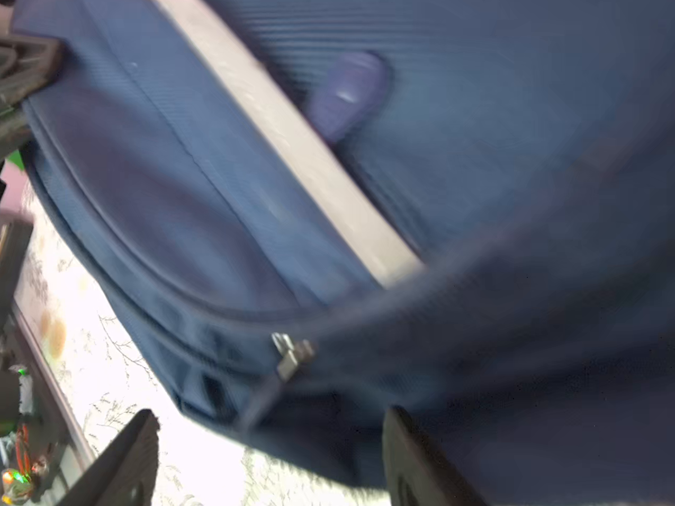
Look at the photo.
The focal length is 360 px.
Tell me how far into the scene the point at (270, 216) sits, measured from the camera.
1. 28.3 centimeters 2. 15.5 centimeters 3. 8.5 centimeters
3
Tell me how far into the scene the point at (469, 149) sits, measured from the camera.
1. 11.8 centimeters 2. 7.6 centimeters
2
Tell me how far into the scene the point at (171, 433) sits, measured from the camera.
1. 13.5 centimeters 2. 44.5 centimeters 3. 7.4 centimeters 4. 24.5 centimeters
4
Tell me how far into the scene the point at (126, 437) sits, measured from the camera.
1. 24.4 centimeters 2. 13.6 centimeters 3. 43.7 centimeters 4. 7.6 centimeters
4
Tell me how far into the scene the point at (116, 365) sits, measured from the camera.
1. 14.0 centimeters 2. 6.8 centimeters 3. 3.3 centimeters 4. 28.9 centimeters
4
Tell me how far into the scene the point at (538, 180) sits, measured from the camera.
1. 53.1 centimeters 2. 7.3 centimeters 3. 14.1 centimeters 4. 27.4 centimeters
2
